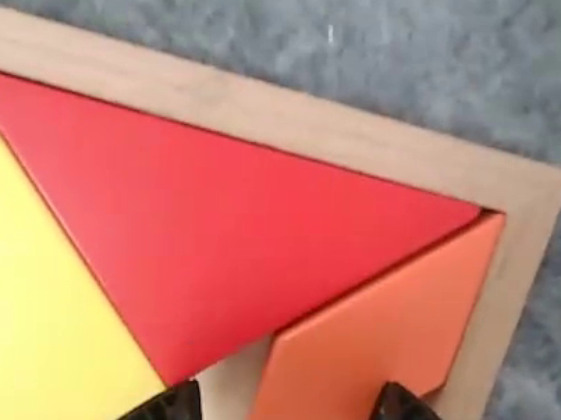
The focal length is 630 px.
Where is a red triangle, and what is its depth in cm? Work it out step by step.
Pixel: (213, 235)
Edges: (157, 368), (222, 135)
Span in pixels = sqrt((222 - 157)**2 + (368 - 135)**2) = 242 px
Real span ~ 4.5 cm
Depth = focal length * real span / span in pixels = 630 * 4.5 / 242 = 11.7 cm
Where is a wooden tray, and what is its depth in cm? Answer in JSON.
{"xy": [213, 102], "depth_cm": 11.0}
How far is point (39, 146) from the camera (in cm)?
11.1
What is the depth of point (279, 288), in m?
0.117
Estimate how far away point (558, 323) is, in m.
0.130
